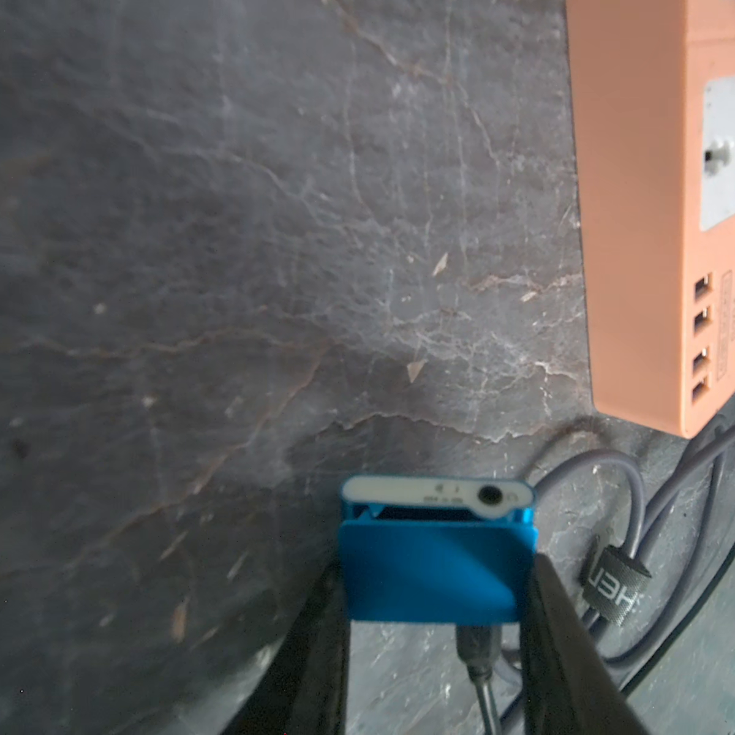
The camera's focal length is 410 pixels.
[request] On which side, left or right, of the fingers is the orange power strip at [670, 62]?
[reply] right
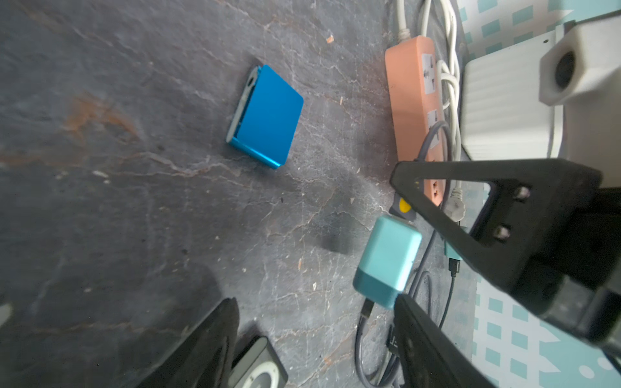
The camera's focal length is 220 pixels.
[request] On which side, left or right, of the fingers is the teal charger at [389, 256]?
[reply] right
